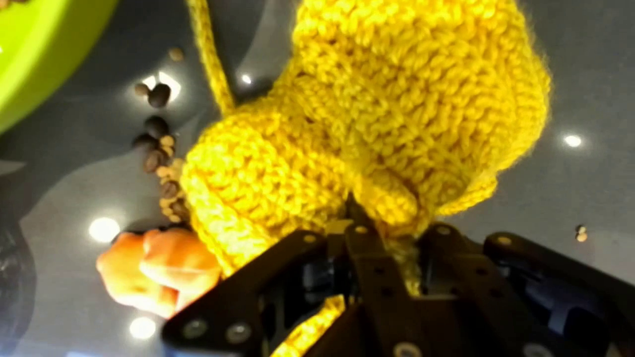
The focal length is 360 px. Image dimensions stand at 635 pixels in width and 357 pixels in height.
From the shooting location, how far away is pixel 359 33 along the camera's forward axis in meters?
0.13

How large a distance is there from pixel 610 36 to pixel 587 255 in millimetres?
137

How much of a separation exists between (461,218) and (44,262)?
0.23 meters

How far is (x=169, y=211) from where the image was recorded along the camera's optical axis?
0.18m

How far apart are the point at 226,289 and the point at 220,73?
0.340ft

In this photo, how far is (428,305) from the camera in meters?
0.09

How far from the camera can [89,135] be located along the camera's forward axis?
0.17 m

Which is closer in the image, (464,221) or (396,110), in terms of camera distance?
(396,110)

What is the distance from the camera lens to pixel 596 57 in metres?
0.19

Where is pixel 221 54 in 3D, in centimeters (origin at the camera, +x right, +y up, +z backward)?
(-4.3, 5.6, -16.2)

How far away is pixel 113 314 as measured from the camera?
0.663ft

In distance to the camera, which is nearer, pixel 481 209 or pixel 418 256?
pixel 418 256

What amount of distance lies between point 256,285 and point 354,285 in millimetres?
26

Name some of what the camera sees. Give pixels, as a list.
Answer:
- thin cord (211,60)

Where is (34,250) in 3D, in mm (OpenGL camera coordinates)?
(-142, -36, -182)

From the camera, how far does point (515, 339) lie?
7.3 centimetres

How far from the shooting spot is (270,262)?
0.11 meters

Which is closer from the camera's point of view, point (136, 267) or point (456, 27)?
point (456, 27)
